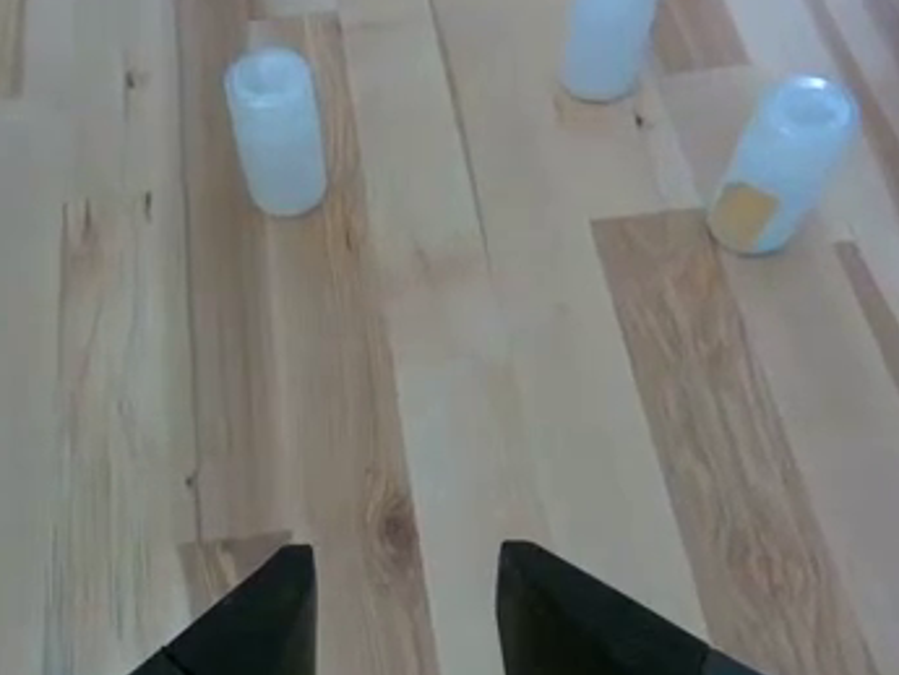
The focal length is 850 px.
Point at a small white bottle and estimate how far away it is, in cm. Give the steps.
Location: (803, 126)
Endpoints: (740, 141), (823, 190)
Size in pixels = √((823 − 740)² + (190 − 141)²) = 96 px
Physical size ≈ 3.3 cm
Distance from the camera = focal length × physical size / size in pixels = 850 × 3.3 / 96 = 29.2 cm
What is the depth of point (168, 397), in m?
0.324
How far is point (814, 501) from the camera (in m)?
0.287
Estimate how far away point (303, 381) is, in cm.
32.2
